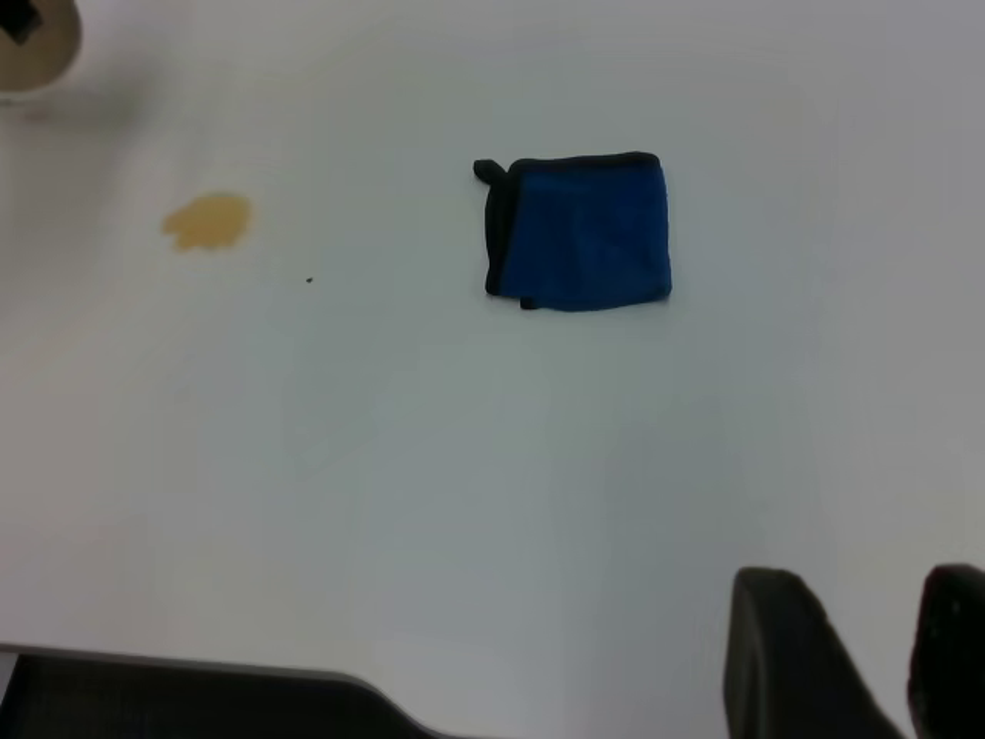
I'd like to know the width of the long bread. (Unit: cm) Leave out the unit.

long bread not found

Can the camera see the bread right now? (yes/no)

no

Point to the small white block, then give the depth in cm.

small white block not visible

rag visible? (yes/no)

yes

